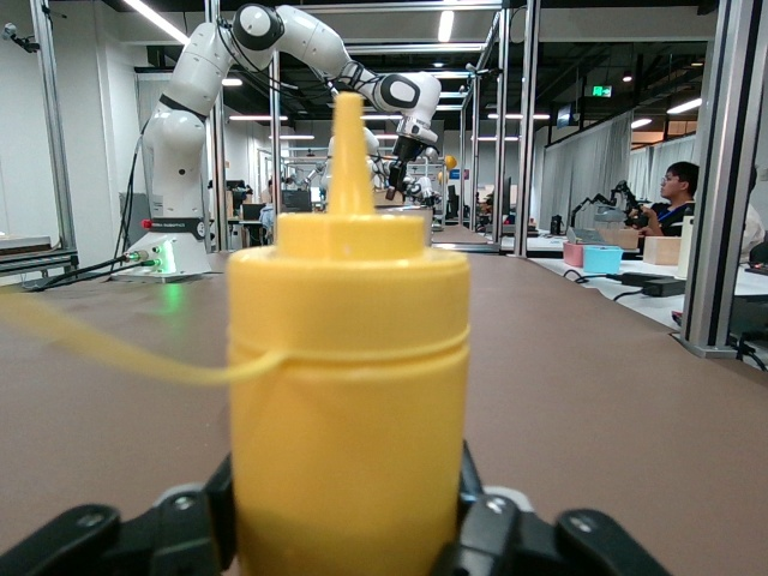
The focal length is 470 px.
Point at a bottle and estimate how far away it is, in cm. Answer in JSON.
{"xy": [348, 435], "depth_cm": 9.6}
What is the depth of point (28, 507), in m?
0.268
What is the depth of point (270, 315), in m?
0.095
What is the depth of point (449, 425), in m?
0.107
